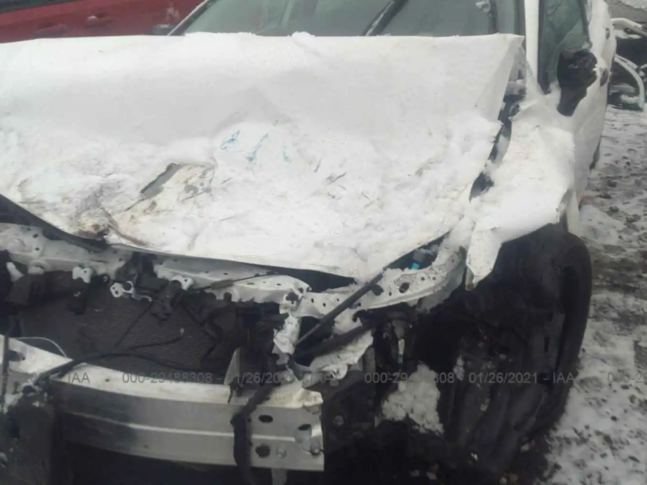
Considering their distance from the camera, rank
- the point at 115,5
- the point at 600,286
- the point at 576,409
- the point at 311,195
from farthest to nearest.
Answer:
the point at 115,5, the point at 600,286, the point at 576,409, the point at 311,195

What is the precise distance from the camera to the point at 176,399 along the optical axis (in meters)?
1.77

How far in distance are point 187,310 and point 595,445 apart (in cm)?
160

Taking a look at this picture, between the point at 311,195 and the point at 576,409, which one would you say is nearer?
the point at 311,195

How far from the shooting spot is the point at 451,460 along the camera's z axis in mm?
2039

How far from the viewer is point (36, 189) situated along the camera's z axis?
84.1 inches

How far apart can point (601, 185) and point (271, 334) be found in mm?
3567

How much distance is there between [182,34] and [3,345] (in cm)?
188

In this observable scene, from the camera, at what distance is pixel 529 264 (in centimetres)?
202

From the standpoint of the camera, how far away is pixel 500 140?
223 centimetres

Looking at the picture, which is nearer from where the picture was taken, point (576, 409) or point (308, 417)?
point (308, 417)

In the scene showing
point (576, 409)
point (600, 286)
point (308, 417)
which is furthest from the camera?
point (600, 286)

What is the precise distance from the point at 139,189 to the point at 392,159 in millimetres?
832

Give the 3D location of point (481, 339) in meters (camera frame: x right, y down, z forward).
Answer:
(0.51, 0.31, 2.11)

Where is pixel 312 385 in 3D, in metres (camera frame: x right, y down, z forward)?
(-0.03, 0.37, 1.73)

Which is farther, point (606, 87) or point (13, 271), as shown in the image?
point (606, 87)

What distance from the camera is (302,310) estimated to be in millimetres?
1740

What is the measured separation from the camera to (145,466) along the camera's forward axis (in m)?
2.22

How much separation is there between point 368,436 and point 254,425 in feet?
1.22

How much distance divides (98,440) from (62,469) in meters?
0.12

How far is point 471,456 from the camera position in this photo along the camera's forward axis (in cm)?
203

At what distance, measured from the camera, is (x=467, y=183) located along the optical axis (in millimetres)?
1996

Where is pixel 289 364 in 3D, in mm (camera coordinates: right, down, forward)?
(-90, 320, 1757)
